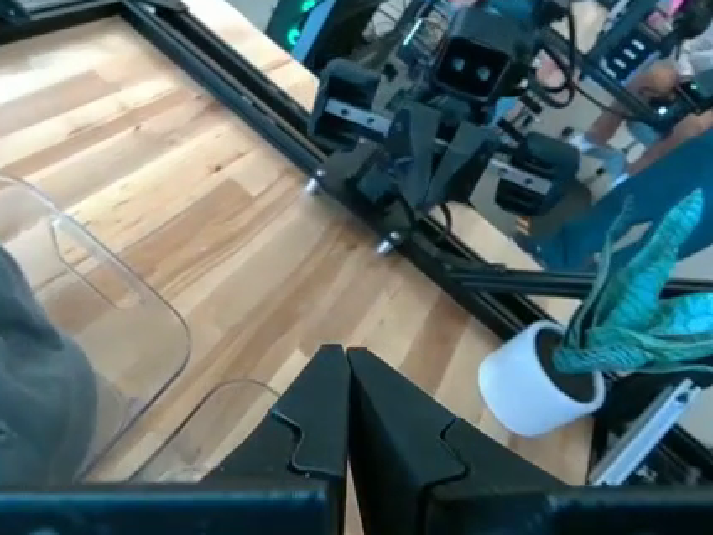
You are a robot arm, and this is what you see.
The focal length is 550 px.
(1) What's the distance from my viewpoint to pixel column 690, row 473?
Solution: 25.2 in
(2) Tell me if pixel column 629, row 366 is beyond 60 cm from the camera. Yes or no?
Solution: no
